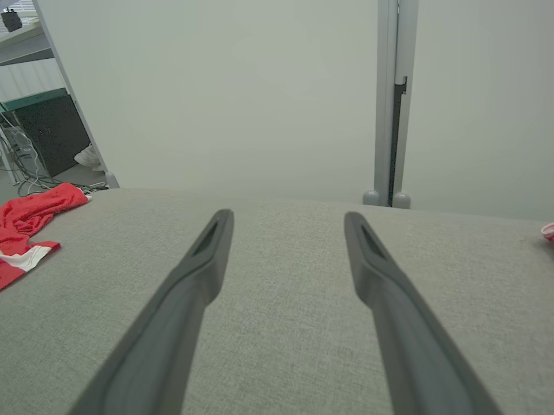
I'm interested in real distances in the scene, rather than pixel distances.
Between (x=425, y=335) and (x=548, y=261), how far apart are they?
0.309 m

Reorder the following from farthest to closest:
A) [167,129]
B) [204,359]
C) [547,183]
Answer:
[167,129]
[547,183]
[204,359]

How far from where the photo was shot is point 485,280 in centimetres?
24.8

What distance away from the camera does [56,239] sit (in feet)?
1.450

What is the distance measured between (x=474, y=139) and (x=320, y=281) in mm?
475

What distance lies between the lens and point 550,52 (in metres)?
0.412

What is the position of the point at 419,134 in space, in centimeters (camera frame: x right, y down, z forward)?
(29.7, -15.4, 56.7)

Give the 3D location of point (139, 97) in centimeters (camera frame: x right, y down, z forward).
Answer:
(-40.5, -32.7, 84.2)

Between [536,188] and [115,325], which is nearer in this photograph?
[115,325]

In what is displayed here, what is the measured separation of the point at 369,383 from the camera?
0.189 meters

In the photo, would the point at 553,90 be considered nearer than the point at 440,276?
No

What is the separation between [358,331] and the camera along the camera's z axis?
0.223 m

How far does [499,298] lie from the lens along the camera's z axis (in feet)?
0.749

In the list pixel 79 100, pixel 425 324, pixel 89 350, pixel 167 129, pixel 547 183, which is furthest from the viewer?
pixel 79 100

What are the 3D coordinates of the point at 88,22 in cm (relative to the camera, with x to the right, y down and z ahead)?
(-52.5, -51.4, 78.0)

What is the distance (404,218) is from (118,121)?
941 mm

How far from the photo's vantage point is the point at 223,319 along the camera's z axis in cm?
25.5

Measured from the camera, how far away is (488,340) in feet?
0.653

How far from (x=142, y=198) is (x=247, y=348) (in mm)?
420

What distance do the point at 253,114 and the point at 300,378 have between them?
0.627 m

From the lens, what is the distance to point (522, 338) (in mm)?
196

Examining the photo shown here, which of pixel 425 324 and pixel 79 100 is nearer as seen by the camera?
pixel 425 324

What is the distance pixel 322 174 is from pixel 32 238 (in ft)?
1.911
